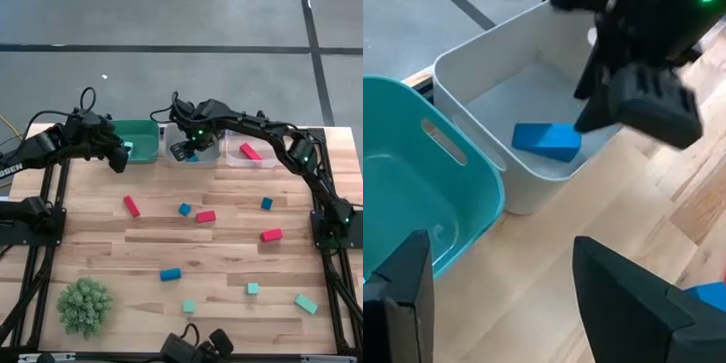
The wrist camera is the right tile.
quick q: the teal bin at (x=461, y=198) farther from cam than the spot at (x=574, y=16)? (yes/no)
No.
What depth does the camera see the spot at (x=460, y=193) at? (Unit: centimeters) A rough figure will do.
Its depth is about 29 cm.
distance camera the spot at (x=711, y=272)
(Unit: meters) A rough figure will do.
0.37 m from the camera.
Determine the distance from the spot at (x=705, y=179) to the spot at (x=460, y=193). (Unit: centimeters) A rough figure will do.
Around 28 cm, point to point.
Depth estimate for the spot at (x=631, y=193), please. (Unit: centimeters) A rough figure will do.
The spot at (x=631, y=193) sits about 39 cm away.
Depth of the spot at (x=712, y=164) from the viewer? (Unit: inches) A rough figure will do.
Its depth is about 18 in.
